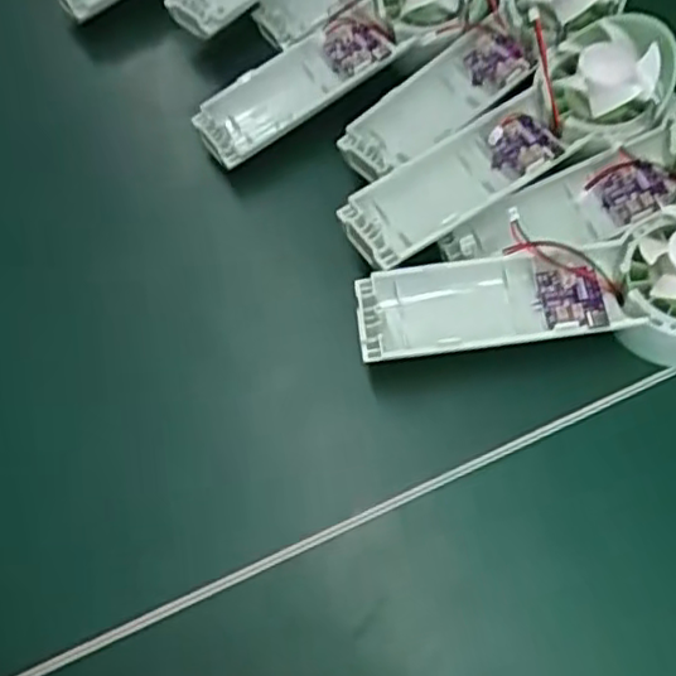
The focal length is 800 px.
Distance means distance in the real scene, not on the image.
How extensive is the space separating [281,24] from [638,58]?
0.195 meters

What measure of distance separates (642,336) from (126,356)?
91.0cm

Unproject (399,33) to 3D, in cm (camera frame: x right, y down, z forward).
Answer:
(3.2, -16.0, 41.6)

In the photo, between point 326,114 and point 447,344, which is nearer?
point 447,344

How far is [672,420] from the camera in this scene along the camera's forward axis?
13.78 inches

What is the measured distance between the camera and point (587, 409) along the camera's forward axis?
1.140 feet

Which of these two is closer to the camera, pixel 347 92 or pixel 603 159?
pixel 603 159

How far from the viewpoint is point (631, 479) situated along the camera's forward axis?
351 millimetres

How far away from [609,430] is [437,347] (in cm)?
8.6

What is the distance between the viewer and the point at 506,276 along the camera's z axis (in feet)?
1.164

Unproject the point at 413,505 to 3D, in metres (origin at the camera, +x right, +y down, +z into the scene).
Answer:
(0.032, 0.071, 0.338)

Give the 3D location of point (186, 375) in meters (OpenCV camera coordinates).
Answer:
(-0.202, 0.049, 1.066)

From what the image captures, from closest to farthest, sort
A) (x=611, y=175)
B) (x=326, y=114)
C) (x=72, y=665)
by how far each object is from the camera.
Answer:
(x=72, y=665) → (x=611, y=175) → (x=326, y=114)

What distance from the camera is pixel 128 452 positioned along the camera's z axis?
125.4 centimetres

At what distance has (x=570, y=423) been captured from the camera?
346mm

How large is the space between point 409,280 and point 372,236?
0.088 ft

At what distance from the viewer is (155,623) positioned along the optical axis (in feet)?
1.058

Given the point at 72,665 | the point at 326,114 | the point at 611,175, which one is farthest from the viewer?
the point at 326,114

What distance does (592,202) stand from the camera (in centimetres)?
37.4

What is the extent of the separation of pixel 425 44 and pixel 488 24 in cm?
3.4

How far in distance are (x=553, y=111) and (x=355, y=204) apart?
0.111 m

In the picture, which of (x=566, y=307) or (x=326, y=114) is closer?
(x=566, y=307)

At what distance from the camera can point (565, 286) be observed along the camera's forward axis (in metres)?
0.345
